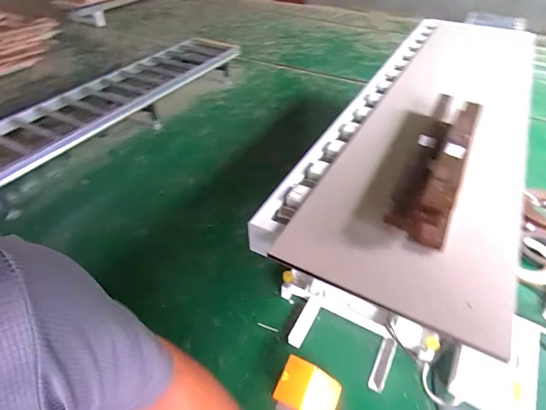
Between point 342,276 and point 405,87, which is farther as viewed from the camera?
point 405,87

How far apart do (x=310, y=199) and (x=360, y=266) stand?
11.66 inches

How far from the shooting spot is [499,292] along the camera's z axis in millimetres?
911

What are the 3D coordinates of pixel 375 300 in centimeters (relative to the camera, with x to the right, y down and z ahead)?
(25.2, 23.4, 85.9)

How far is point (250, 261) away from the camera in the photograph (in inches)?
72.91

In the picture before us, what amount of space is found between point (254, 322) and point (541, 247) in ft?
5.331

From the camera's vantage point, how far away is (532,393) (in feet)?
4.236

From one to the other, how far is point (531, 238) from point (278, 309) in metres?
1.495

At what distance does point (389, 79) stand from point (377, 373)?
1.408m

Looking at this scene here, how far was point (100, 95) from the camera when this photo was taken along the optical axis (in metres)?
2.402

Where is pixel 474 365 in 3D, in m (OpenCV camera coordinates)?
(0.809, 0.644, 1.399)

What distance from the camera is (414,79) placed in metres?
1.703

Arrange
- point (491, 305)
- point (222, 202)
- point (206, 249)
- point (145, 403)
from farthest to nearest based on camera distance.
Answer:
point (222, 202)
point (206, 249)
point (491, 305)
point (145, 403)

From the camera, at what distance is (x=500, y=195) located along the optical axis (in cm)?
132.8

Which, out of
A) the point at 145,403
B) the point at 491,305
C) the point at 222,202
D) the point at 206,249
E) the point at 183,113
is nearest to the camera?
the point at 145,403

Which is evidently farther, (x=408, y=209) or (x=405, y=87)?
(x=405, y=87)

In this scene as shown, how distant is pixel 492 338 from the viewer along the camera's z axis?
2.598 ft

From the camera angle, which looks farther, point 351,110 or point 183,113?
point 183,113

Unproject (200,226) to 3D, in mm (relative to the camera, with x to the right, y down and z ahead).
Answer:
(-415, 122, 2010)

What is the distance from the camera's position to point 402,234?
1.002 metres

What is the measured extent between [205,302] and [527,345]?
141.0 centimetres

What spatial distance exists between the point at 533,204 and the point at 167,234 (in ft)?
7.314

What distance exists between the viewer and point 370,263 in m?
0.944
